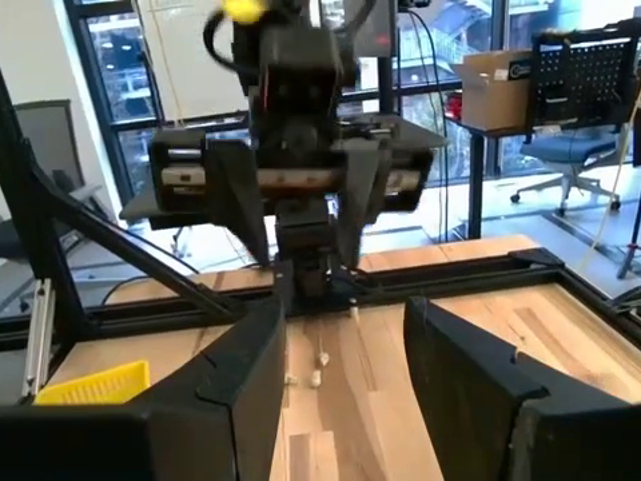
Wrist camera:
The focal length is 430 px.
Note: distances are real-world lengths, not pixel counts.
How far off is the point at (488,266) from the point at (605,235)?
Roughly 254 centimetres.
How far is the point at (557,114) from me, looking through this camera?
Roughly 208 centimetres.
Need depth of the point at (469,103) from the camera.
Roughly 232 centimetres.
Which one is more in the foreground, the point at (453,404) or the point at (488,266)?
The point at (453,404).
